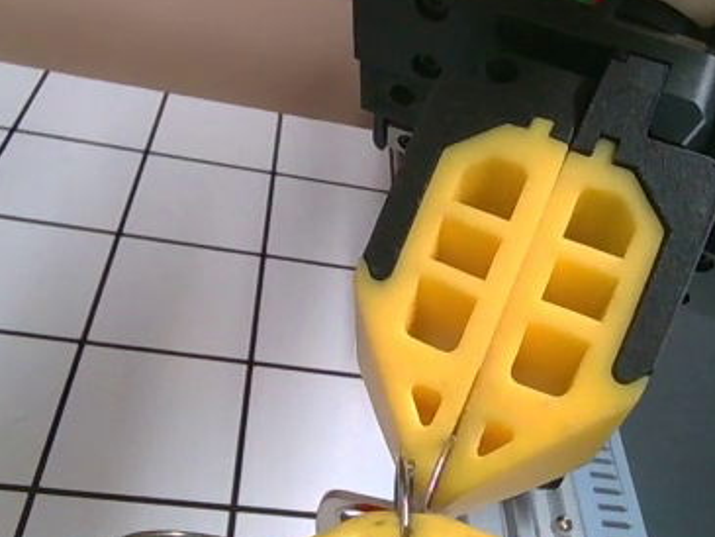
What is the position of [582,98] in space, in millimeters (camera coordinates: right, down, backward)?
(40, -30, -137)

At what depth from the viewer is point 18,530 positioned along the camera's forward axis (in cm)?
37.7

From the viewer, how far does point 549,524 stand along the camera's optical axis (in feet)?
1.434

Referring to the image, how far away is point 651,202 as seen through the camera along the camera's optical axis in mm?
127

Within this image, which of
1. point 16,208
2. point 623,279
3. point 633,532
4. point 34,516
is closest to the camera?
point 623,279

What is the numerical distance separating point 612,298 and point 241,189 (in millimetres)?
502

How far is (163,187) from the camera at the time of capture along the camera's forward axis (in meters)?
0.587

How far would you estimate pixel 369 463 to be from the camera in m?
0.444

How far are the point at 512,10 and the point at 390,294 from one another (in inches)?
2.27

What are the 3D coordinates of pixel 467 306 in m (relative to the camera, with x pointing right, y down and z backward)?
(0.018, 0.006, -0.128)

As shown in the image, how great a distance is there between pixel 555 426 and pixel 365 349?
3.4 cm

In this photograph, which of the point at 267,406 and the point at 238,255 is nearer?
the point at 267,406

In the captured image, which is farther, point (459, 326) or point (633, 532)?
point (633, 532)

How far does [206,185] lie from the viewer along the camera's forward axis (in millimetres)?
600

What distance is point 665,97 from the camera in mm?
131

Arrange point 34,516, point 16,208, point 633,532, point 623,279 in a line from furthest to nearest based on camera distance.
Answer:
point 16,208 > point 633,532 > point 34,516 > point 623,279

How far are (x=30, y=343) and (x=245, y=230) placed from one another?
173 millimetres

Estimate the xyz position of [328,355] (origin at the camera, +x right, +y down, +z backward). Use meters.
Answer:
(-0.018, 0.056, -0.498)

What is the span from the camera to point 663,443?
0.499 metres

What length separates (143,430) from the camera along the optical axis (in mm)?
430

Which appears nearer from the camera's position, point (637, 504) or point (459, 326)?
point (459, 326)

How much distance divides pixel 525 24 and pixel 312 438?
1.130 ft

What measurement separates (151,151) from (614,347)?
544 mm
